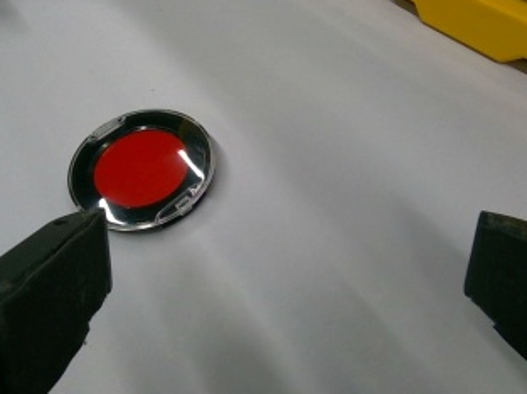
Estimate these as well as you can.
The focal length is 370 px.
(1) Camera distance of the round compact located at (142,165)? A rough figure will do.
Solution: About 15 centimeters from the camera.
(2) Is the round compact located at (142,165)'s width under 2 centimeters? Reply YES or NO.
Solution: NO
